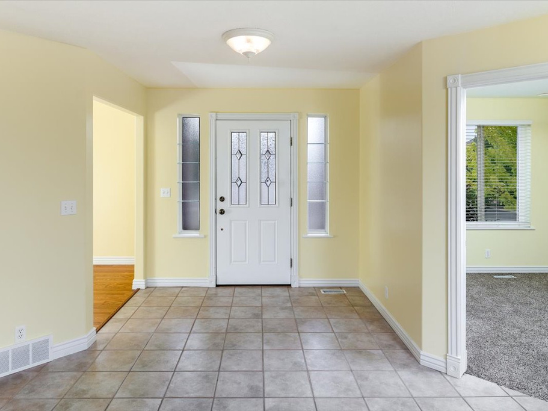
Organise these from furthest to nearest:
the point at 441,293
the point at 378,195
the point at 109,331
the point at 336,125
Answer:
1. the point at 336,125
2. the point at 378,195
3. the point at 109,331
4. the point at 441,293

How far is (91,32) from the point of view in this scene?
276 centimetres

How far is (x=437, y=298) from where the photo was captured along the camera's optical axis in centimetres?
282

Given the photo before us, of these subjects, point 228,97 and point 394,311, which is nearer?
point 394,311

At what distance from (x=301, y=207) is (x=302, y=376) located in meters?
2.48

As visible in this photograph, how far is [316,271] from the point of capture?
4874 millimetres

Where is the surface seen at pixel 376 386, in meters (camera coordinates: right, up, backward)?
(0.68, -1.21, -2.54)

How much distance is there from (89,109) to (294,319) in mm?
2671

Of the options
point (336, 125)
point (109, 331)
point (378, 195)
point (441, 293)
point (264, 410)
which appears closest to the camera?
point (264, 410)

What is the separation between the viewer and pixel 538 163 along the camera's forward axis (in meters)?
5.48

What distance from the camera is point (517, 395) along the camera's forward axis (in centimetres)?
245

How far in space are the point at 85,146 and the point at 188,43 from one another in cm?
119

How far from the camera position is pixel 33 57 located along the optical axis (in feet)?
9.06

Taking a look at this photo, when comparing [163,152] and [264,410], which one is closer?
[264,410]

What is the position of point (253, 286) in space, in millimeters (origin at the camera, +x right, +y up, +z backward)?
(-261, -1034, -4816)

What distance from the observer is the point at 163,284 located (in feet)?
15.7

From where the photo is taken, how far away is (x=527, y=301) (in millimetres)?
4330

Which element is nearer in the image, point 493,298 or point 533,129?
point 493,298

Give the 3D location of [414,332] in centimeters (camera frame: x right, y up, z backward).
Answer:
(111, -100, -300)

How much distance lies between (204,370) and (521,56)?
3033 millimetres

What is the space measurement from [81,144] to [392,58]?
2766 millimetres

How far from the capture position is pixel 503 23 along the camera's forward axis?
2.53 m

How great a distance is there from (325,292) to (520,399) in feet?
7.86
